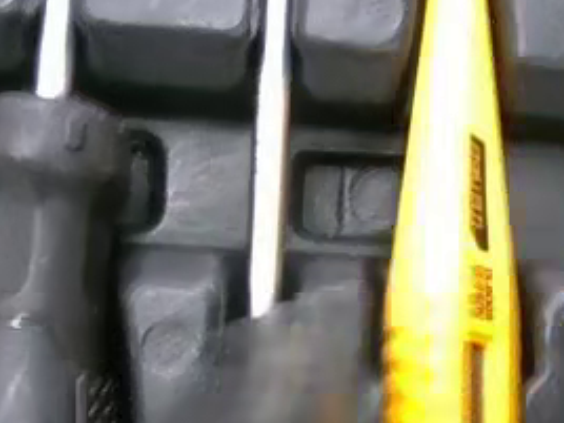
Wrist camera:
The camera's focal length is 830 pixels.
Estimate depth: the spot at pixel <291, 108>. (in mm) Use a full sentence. The spot at pixel <291, 108> is at a depth of 116 mm.
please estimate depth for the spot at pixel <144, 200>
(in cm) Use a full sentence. In camera coordinates, the spot at pixel <144, 200> has a depth of 11.3 cm.
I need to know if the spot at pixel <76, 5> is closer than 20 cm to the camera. yes
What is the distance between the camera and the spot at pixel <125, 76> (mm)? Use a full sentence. The estimated depth of the spot at pixel <125, 76> from the camera is 115 mm.
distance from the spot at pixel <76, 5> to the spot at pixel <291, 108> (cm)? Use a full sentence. The distance from the spot at pixel <76, 5> to the spot at pixel <291, 108> is 2.9 cm.
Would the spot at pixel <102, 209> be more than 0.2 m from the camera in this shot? no
